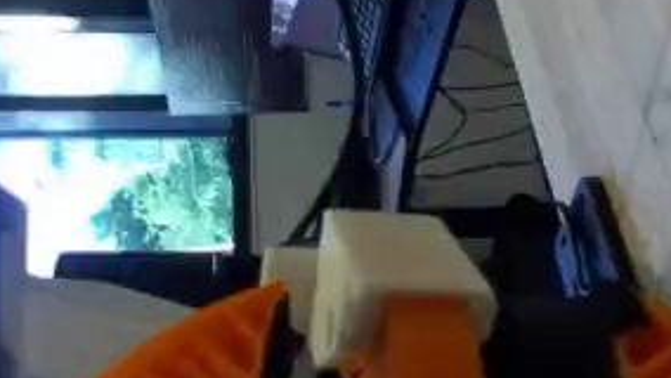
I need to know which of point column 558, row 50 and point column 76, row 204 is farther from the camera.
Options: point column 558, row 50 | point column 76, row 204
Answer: point column 76, row 204
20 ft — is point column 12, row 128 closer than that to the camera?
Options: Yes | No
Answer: Yes
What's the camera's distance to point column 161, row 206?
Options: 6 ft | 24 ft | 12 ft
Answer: 12 ft
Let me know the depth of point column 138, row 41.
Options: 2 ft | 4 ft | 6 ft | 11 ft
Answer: 11 ft
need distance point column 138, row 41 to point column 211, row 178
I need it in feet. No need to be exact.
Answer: 2 ft.
